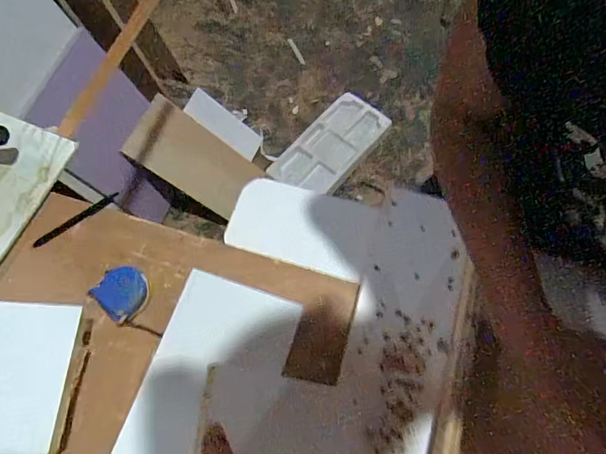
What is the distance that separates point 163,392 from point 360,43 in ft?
5.28

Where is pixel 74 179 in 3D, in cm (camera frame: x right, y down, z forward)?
(-61.2, -12.7, 110.4)

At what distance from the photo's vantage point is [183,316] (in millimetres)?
532

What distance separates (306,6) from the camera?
1.82 metres

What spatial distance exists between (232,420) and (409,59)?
163.9 centimetres

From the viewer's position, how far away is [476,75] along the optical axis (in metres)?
0.54

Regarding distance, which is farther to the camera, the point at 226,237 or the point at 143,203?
the point at 143,203

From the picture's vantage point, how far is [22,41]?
98.9 cm

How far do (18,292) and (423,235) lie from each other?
573mm

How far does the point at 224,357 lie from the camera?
1.707ft

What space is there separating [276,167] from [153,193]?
0.42 metres

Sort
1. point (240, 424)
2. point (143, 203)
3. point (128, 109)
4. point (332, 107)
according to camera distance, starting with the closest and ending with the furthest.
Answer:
point (240, 424), point (128, 109), point (143, 203), point (332, 107)

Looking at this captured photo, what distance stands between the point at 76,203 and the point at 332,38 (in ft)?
4.64

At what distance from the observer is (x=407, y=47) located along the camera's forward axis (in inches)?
67.72

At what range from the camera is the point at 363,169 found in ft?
4.90

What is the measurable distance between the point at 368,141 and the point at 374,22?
588mm

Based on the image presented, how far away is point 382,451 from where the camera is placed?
481 mm

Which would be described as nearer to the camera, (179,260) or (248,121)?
(179,260)

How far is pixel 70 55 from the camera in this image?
110.8cm

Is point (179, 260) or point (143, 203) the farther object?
point (143, 203)

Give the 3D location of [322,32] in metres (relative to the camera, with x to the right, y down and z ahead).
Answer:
(0.083, -0.834, 1.761)

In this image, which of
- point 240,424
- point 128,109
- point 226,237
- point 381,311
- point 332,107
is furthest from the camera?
point 332,107

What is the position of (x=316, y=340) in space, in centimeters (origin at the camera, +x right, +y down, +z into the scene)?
(1.8, 14.6, 52.9)
